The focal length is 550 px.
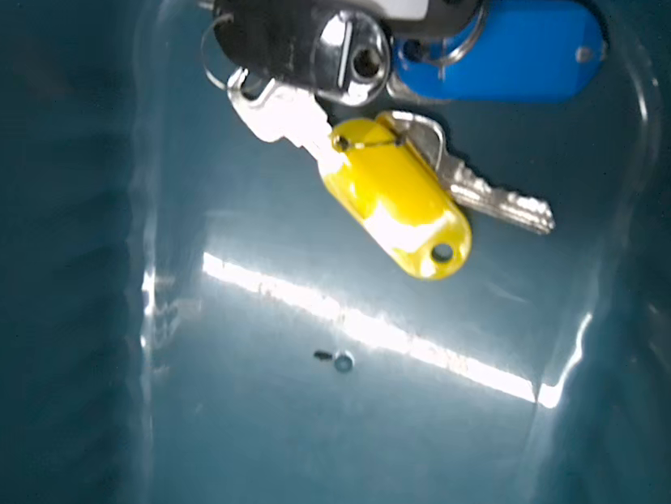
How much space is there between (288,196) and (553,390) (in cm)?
9.1

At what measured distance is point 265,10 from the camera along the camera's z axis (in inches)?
5.21

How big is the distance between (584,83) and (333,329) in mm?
94

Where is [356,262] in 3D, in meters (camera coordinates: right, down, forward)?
(0.007, 0.003, 0.157)

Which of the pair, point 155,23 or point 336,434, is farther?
point 336,434

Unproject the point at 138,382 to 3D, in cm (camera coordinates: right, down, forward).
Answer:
(-6.4, 4.0, 18.7)

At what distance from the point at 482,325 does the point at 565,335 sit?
0.02 meters

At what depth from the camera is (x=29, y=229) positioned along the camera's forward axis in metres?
0.14

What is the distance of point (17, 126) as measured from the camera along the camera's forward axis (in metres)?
0.13

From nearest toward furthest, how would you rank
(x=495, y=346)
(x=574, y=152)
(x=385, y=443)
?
(x=574, y=152) → (x=495, y=346) → (x=385, y=443)

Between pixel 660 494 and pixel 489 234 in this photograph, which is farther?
pixel 489 234

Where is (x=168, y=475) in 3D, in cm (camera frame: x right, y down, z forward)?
(-5.8, 7.3, 20.0)

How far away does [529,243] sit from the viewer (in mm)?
142

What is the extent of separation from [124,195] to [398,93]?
8.3 centimetres

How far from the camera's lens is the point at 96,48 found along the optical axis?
139mm

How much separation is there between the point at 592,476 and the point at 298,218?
0.10 metres

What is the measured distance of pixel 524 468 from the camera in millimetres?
163

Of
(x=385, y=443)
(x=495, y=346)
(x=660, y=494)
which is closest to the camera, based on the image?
(x=660, y=494)

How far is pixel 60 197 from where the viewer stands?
5.63 inches

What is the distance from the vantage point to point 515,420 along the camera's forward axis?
0.522ft

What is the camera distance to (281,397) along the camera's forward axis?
0.18 meters

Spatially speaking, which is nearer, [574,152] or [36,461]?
[574,152]

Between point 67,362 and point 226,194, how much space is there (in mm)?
62
